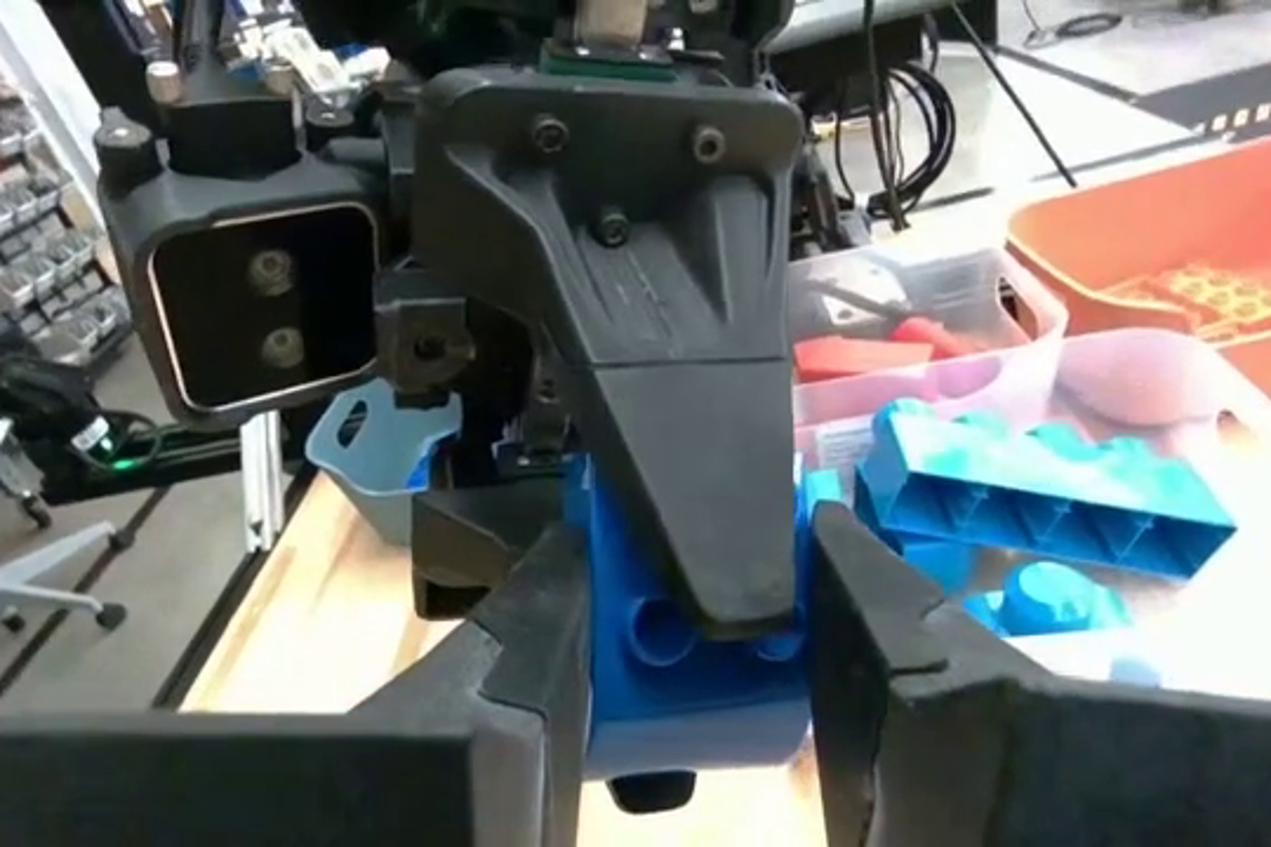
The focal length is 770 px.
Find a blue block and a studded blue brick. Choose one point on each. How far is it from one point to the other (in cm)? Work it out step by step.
Blue block: pixel (1050, 601), depth: about 24.7 cm
Studded blue brick: pixel (700, 702), depth: about 8.9 cm
Gap across the image: about 14.2 cm
Depth gap = 24.7 - 8.9 = 15.8 cm
Total distance = sqrt(gap across the image^2 + depth gap^2) = sqrt(14.2^2 + 15.8^2) = 21.2 cm
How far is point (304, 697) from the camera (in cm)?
39.2
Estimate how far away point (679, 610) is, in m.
0.09
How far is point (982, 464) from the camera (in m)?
0.29
